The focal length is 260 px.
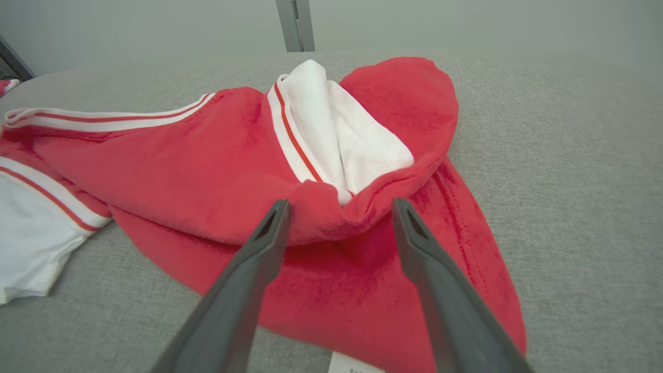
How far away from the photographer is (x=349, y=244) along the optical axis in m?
0.142

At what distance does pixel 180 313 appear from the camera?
5.43 inches

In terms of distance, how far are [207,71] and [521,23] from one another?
640 mm

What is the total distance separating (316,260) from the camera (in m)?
0.141

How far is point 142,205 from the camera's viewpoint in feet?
0.528

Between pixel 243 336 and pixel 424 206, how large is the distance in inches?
4.83

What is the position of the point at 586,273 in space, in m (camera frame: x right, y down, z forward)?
(0.137, 0.047, 0.131)

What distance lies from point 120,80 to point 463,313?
0.472 m

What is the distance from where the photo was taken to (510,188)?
16.9cm

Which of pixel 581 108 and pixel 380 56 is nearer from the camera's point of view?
pixel 581 108

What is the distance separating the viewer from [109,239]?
170 millimetres

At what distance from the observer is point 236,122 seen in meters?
0.208

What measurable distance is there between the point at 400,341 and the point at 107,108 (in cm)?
37.7

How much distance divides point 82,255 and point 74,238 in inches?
0.58

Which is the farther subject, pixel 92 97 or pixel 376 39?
pixel 376 39

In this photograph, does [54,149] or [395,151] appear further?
[54,149]

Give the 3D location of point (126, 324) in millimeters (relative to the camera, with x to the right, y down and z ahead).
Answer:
(-115, 78, 138)

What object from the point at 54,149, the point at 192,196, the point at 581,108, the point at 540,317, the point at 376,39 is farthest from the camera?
the point at 376,39

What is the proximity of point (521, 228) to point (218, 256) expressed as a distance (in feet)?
0.591

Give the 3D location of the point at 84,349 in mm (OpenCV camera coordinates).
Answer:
(-136, 91, 132)

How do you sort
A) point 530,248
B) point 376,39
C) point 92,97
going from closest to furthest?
point 530,248
point 92,97
point 376,39

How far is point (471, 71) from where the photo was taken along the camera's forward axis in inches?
11.09

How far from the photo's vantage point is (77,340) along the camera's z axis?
13.5 centimetres
